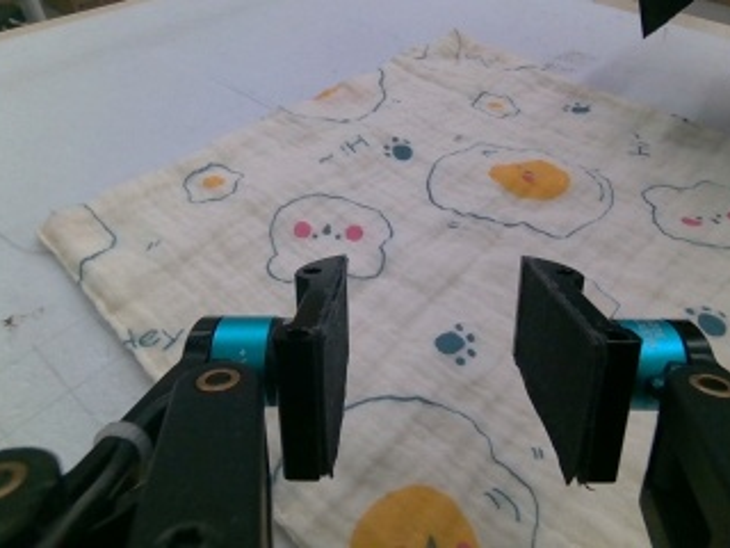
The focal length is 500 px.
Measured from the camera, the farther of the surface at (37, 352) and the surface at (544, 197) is the surface at (544, 197).
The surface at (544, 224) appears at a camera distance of 0.220 meters.
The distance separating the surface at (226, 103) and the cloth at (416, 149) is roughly 0.115 meters.
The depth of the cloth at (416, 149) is 0.260 meters.
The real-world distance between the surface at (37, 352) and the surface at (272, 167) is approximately 0.127 meters.
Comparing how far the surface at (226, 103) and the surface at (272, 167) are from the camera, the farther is the surface at (226, 103).
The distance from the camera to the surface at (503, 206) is 0.228 meters.
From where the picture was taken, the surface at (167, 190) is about 0.231 meters away.
